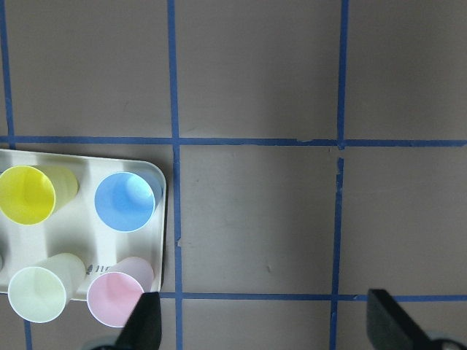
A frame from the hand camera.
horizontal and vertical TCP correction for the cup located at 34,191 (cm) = left 29.7 / up 0.1
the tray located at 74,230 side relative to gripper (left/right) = left
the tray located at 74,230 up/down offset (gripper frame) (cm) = down 6.2
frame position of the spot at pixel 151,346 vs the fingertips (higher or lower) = lower
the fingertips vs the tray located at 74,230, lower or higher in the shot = lower
